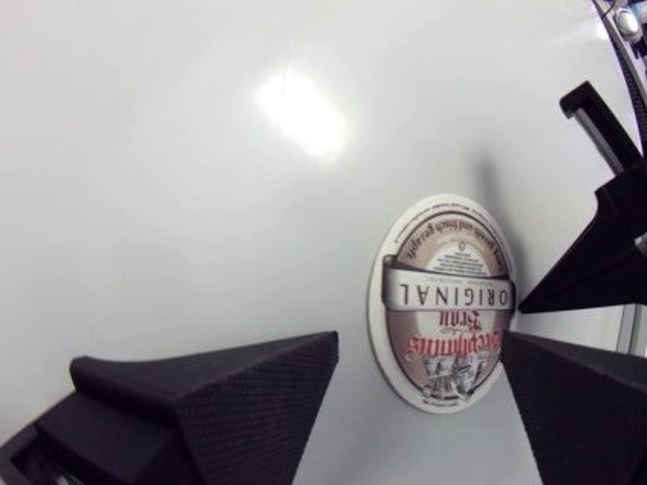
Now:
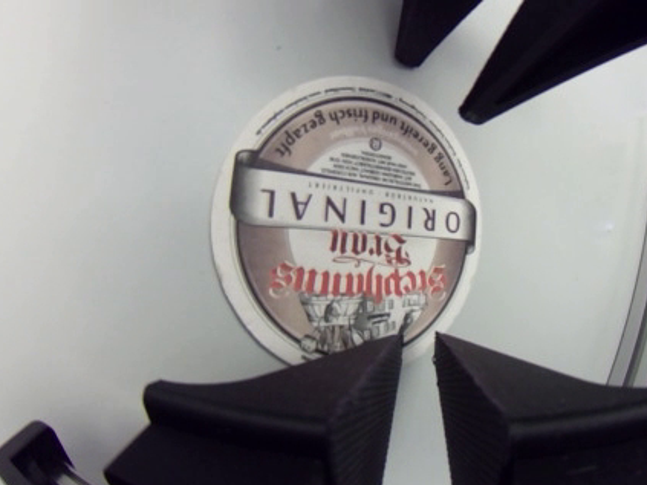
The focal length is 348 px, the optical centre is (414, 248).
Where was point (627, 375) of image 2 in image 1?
hidden
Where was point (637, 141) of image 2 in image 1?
hidden
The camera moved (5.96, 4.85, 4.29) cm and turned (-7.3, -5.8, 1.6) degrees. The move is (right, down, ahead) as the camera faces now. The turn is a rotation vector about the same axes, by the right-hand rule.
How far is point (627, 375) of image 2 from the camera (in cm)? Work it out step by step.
In image 1: hidden, so can't triangulate
Estimated depth: about 23.6 cm
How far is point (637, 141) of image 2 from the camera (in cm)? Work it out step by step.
In image 1: hidden, so can't triangulate
Estimated depth: about 28.2 cm
